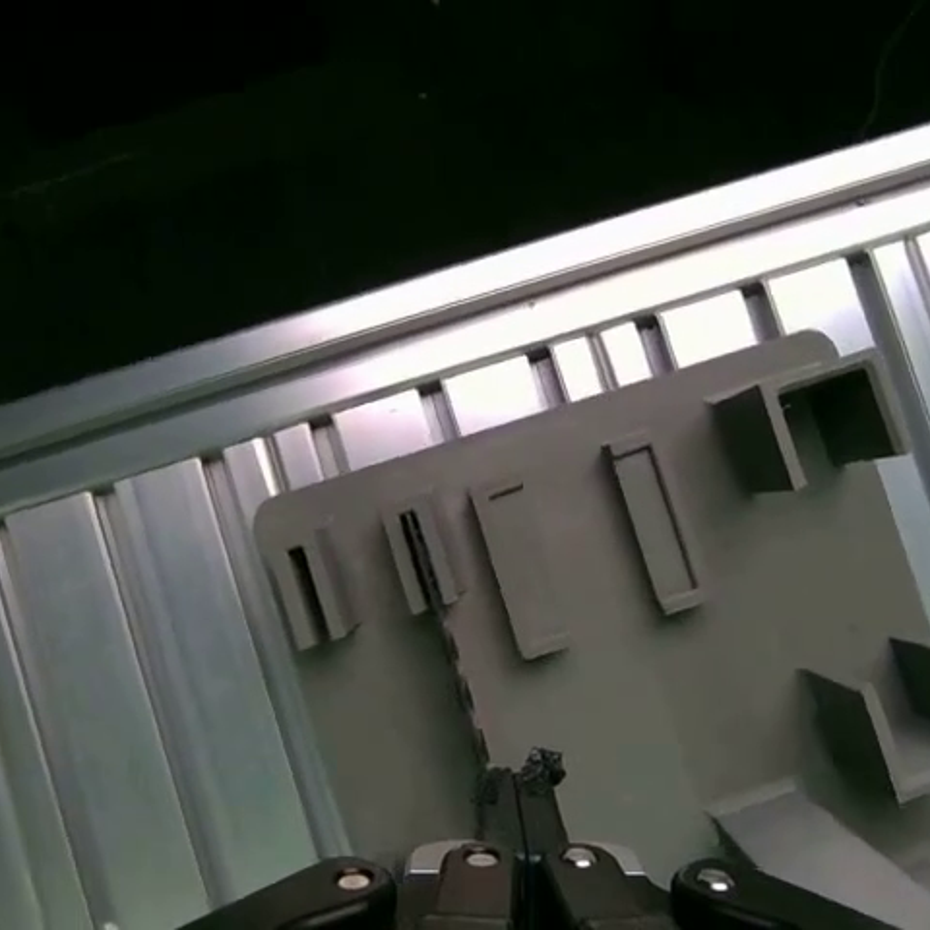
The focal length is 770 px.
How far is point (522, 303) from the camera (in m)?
0.270
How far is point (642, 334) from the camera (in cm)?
27.1
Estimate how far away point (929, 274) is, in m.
0.271
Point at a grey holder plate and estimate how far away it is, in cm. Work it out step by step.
Pixel: (597, 557)
Edge pixels: (335, 793), (921, 611)
Span in pixels = sqrt((921 - 335)^2 + (793 - 611)^2) = 614 px
True span: about 20.6 cm
Distance = focal length * true span / span in pixels = 770 * 20.6 / 614 = 25.8 cm
